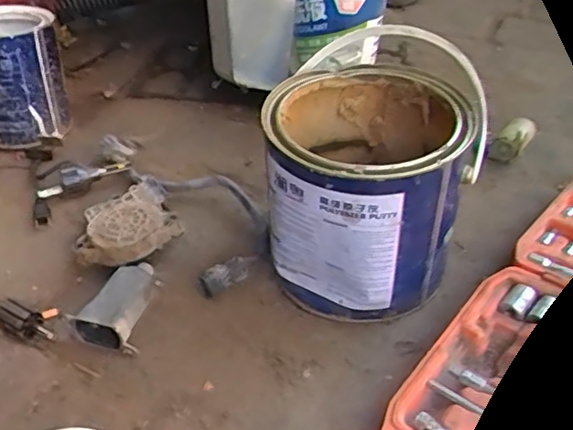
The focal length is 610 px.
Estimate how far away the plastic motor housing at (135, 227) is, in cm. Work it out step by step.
Edges: (75, 255), (167, 207)
Actual size: about 9.4 cm
Size in the image = sqrt((167 - 75)^2 + (255 - 207)^2) = 104 px
Distance from the camera = focal length * actual size / size in the image = 610 * 9.4 / 104 = 55.1 cm
